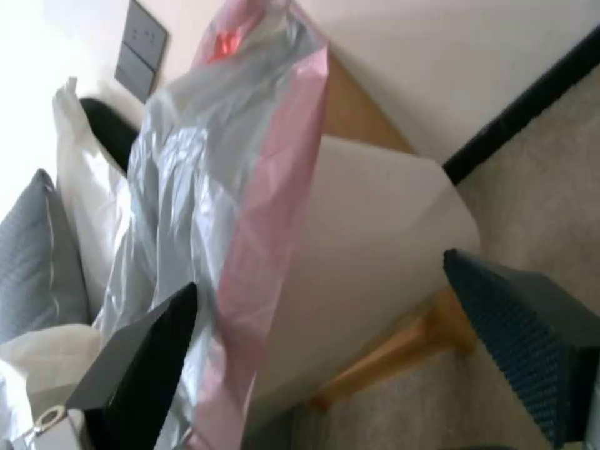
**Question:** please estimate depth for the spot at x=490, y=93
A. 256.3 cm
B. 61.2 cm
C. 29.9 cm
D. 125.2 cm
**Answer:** B

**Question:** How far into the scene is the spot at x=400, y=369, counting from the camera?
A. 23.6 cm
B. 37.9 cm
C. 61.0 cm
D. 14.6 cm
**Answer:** C

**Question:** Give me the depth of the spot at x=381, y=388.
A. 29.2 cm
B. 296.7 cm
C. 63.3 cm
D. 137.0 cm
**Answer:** C

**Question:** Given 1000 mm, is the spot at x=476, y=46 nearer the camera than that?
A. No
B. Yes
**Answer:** B

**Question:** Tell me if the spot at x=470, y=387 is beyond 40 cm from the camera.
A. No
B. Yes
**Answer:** B

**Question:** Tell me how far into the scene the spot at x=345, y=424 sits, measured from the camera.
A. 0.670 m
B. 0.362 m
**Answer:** A

